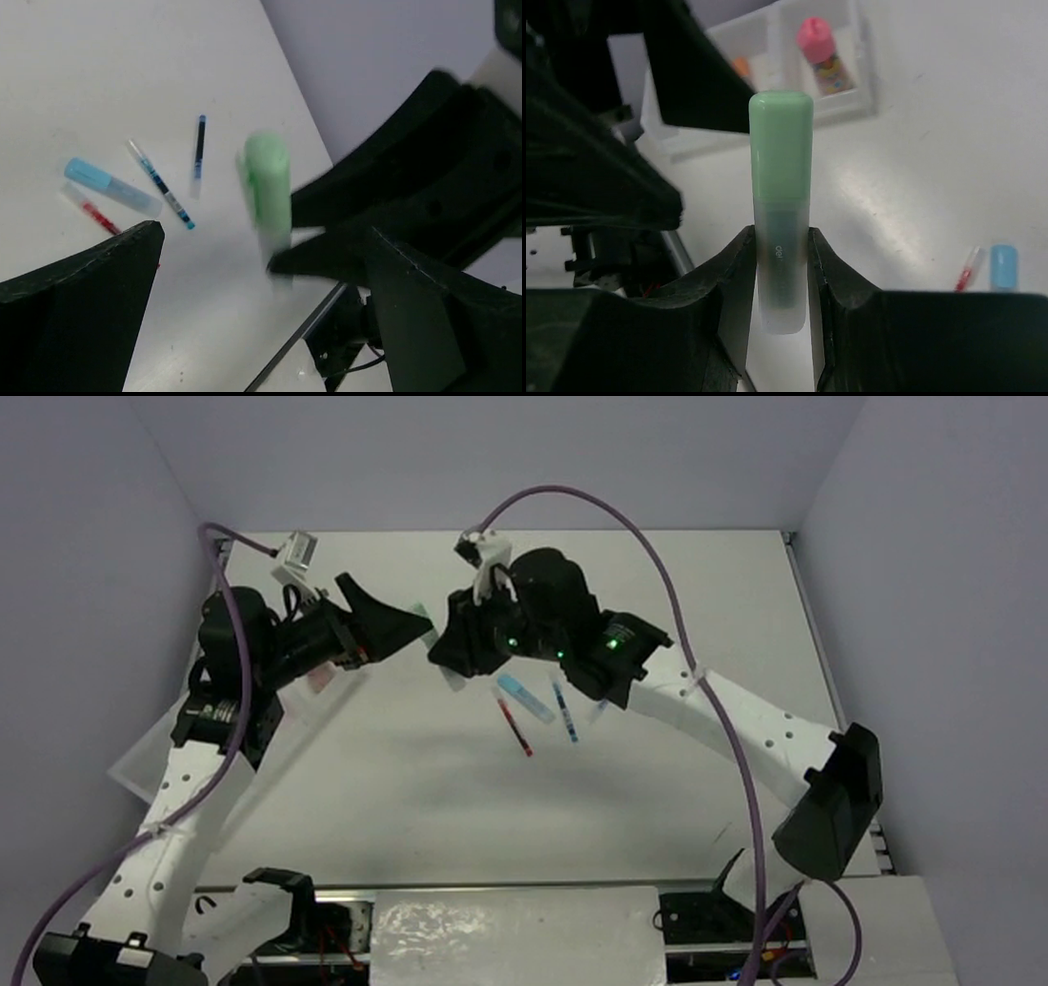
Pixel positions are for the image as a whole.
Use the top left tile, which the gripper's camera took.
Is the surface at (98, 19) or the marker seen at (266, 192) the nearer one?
Of the surface at (98, 19) and the marker seen at (266, 192), the shallower in depth is the marker seen at (266, 192).

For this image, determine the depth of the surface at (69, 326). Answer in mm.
From where the picture was taken, the surface at (69, 326) is about 88 mm away.

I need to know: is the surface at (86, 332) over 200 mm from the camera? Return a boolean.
False

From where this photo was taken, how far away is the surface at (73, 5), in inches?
The surface at (73, 5) lies at roughly 19.1 in from the camera.

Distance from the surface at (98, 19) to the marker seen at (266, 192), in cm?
The marker seen at (266, 192) and the surface at (98, 19) are 48.5 cm apart.

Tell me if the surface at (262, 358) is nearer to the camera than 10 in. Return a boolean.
False

